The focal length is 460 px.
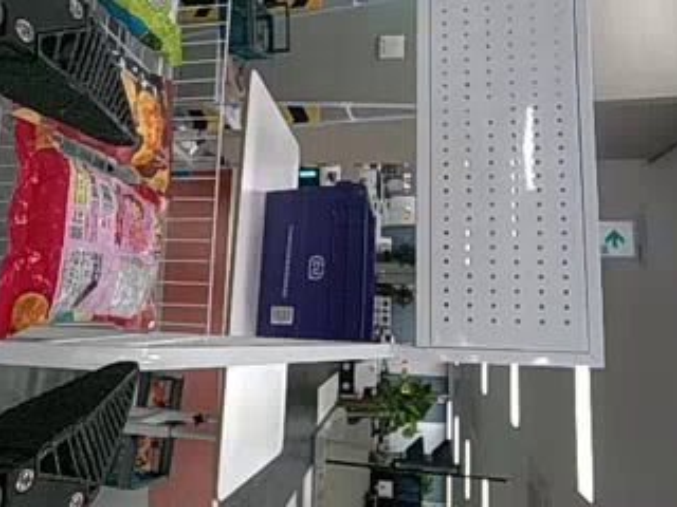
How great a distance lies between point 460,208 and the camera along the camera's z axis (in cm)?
48.9

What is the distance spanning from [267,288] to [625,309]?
2219 millimetres

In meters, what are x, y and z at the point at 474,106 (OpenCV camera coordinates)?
(0.148, -0.161, 0.509)

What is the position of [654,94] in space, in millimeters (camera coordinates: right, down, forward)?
(1278, -648, 1919)

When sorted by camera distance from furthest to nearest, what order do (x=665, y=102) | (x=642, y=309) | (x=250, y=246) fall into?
(x=642, y=309) > (x=665, y=102) > (x=250, y=246)

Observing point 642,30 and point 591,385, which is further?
point 591,385

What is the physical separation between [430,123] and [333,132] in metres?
1.876

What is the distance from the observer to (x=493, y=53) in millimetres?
520

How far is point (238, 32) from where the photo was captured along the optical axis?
181.5 cm

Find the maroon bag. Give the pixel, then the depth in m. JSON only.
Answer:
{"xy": [149, 121], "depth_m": 0.449}

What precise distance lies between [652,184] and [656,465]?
1.398m

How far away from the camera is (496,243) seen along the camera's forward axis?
0.469 metres

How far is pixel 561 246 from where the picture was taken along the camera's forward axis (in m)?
0.455

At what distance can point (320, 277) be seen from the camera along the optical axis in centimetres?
132.4

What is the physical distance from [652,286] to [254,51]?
2.253 m

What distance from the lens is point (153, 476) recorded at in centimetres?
176.9

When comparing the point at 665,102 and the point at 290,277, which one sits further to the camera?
the point at 665,102

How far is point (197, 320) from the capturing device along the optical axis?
1779 millimetres
